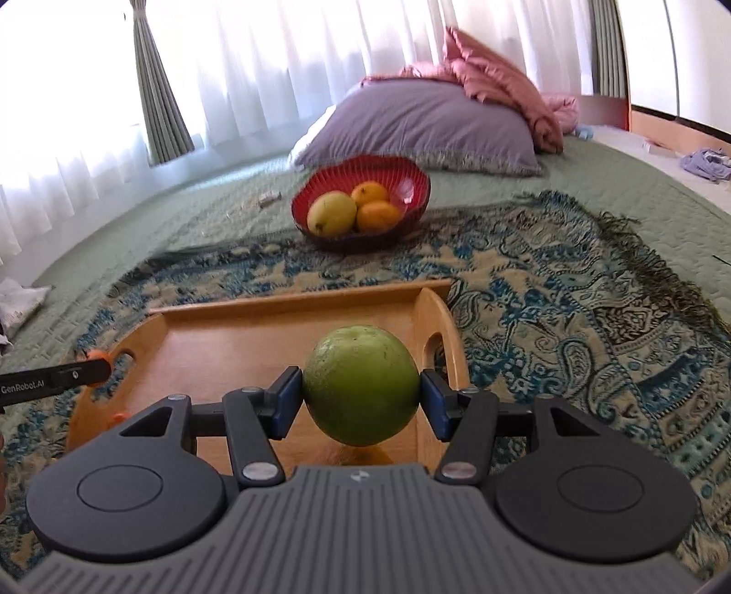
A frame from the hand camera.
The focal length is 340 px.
estimated width of the big round green fruit at (361, 385) (cm) = 4.5
point-to-point distance the red ribbed bowl at (411, 181)–the big round green fruit at (361, 385) (cm) = 45.3
Distance (the purple pillow at (425, 124), the blue paisley throw at (571, 297)) (cm) = 61.9
depth to the purple pillow at (425, 124) (cm) = 74.8
